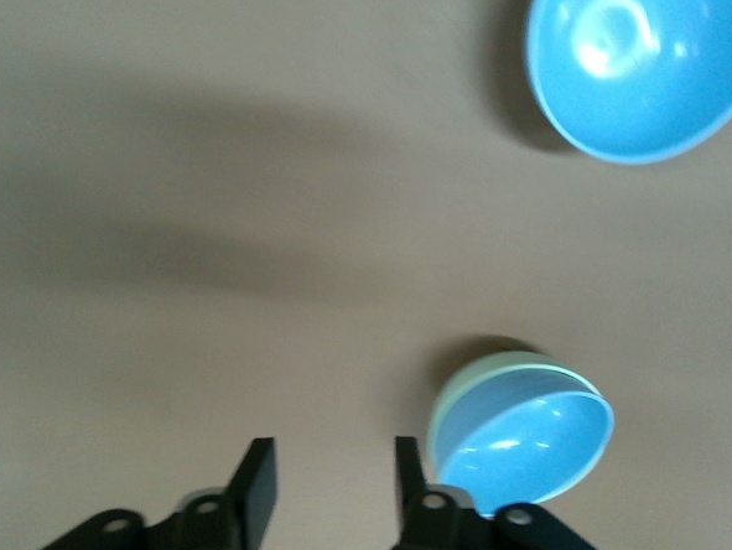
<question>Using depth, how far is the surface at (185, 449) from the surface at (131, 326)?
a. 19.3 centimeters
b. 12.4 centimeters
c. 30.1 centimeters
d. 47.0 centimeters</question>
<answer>b.</answer>
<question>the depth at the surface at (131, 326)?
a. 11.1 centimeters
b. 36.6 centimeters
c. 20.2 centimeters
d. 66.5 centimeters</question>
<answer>b.</answer>
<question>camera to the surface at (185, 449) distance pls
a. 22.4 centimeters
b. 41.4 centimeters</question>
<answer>b.</answer>
